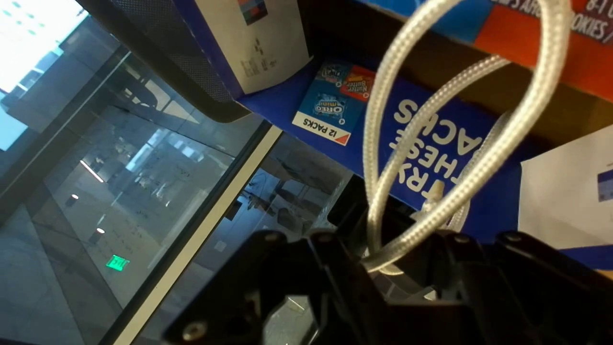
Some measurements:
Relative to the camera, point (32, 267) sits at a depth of 10.2 ft.
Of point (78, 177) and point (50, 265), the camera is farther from point (78, 177).
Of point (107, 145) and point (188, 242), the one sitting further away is point (107, 145).
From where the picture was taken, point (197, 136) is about 10.0 ft away.
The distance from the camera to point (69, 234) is 10.4 ft.
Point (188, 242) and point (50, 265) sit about 5.4 ft from each other.
